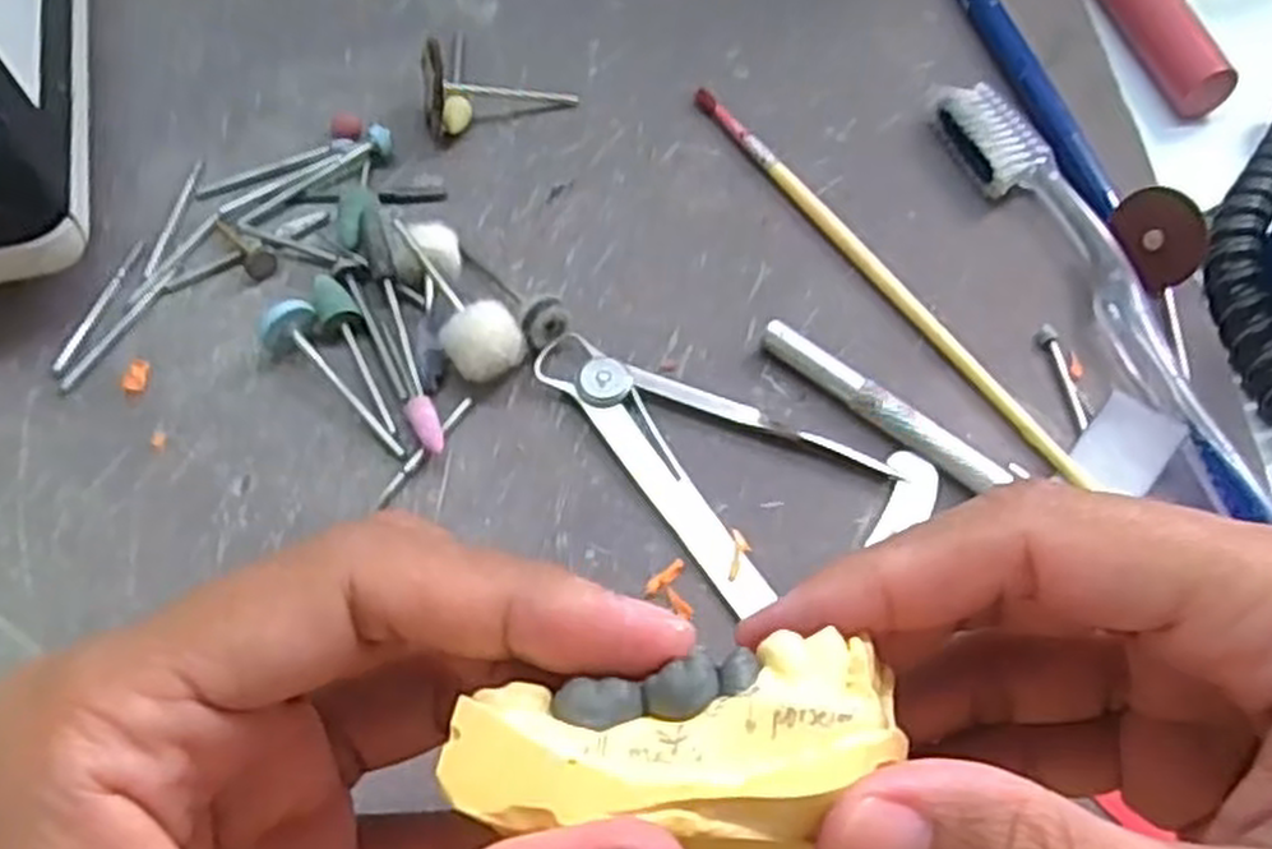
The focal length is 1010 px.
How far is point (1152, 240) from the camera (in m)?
0.256
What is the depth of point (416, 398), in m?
0.239
